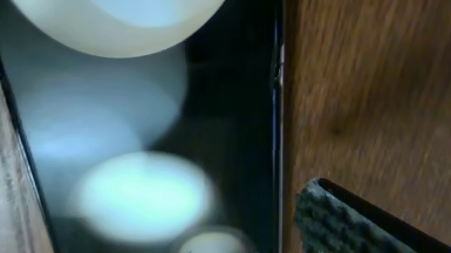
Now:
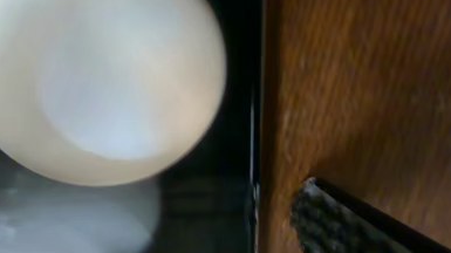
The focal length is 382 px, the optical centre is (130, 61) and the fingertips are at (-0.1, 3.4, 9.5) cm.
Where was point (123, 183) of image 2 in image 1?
[151, 54]
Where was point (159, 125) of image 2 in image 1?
out of view
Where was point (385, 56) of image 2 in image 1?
out of view
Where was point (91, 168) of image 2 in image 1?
[120, 37]
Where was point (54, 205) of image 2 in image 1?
[86, 82]
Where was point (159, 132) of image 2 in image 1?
out of view
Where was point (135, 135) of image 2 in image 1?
[161, 0]
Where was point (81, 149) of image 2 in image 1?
[109, 17]
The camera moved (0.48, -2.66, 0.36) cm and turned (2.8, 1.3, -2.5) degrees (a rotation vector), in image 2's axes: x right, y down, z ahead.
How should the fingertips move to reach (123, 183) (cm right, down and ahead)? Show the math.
Same point in image 1: (151, 54)
Lens distortion: small
Without the rotation = (151, 54) rotated by (-2.8, -1.3, 2.5) degrees = (142, 73)
Shift in y = 73 - 183 = -110 px
Pixels from centre = 73 - 61 = 12 px
Depth = (focal length * move down - pixels from centre * move ahead) / shift = (382 * (-2.66) - 12 * 0.36) / (-110) = (-1016.12 - 4.32) / (-110) = -1020.44 / (-110) = 9.3 cm
Right of the camera = (x - centre x) * depth / focal length = (123 - 130) * 9.3 / 382 = -0.2 cm
Down from the camera = (y - centre y) * depth / focal length = (183 - 61) * 9.3 / 382 = 3.0 cm
Offset = (right, down, depth) - fingertips = (-0.2, 3.0, 9.3) - (-0.1, 3.4, 9.5) = (-0.1, -0.4, -0.2) cm
If I closed now, would that point be between the fingertips? yes
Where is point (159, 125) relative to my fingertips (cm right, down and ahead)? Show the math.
Same point in image 1: out of view, so can't triangulate
Estimated depth ~ 8.5 cm
Right of the camera = (x - centre x) * depth / focal length = (159 - 130) * 8.5 / 382 = 0.6 cm
Down from the camera = (y - centre y) * depth / focal length = (125 - 61) * 8.5 / 382 = 1.4 cm
Offset = (right, down, depth) - fingertips = (0.6, 1.4, 8.5) - (-0.1, 3.4, 9.5) = (0.7, -2.0, -1.0) cm
If I closed now, would that point be between the fingertips? no
